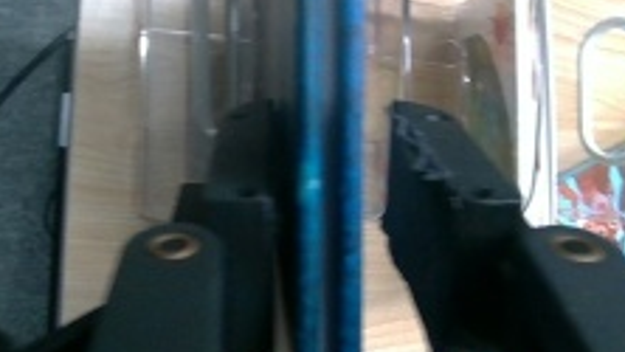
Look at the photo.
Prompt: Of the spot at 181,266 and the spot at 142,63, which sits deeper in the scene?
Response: spot at 142,63

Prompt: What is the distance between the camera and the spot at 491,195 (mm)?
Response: 83

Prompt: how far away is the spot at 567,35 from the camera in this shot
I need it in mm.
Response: 369

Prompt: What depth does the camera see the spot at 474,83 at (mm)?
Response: 339

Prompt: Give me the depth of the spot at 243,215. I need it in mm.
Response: 79

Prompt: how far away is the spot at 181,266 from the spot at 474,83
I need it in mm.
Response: 295

